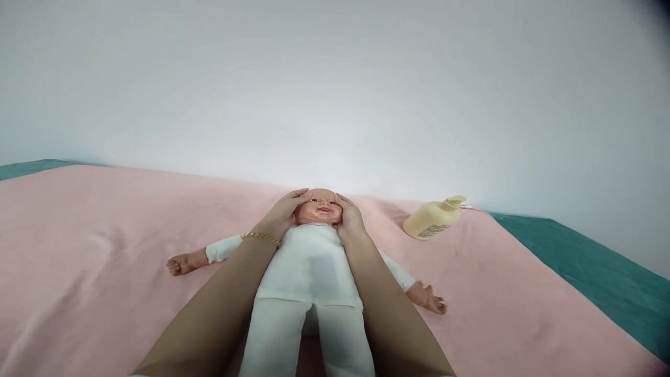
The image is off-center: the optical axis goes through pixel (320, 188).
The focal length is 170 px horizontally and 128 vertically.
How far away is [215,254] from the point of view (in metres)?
0.28

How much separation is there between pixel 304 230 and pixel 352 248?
0.09m

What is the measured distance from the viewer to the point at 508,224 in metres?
0.55

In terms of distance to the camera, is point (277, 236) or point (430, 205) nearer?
point (277, 236)

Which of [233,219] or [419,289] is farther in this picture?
[233,219]

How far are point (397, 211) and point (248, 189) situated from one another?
45.6 centimetres

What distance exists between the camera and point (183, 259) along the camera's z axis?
27.3cm

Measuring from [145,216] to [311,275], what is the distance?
39.2 centimetres

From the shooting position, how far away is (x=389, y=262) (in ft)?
1.00

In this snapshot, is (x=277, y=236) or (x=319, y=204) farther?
(x=319, y=204)

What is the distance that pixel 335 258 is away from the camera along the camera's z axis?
275mm

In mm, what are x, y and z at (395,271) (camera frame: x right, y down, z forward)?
(132, 194, 291)

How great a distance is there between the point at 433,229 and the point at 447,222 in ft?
0.12

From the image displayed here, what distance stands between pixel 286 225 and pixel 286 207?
0.05 m

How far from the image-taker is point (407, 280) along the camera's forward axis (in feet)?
0.92

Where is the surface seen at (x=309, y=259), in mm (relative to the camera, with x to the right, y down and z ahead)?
(-17, 148, 258)

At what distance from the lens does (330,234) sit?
31.3 centimetres

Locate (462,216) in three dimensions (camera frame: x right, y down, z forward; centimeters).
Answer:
(47.2, 12.6, 54.9)

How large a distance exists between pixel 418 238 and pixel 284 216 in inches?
13.63

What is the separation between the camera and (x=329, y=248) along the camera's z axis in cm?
28.6

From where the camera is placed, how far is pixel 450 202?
33.5 cm
